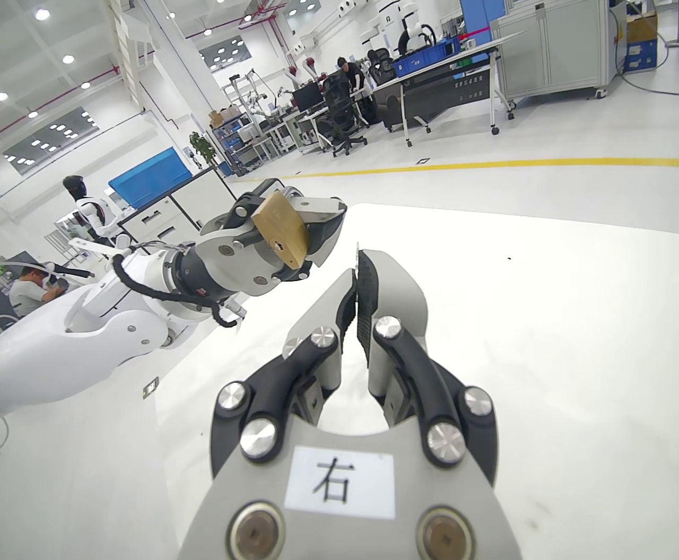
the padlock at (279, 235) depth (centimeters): 16
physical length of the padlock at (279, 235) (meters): 0.05
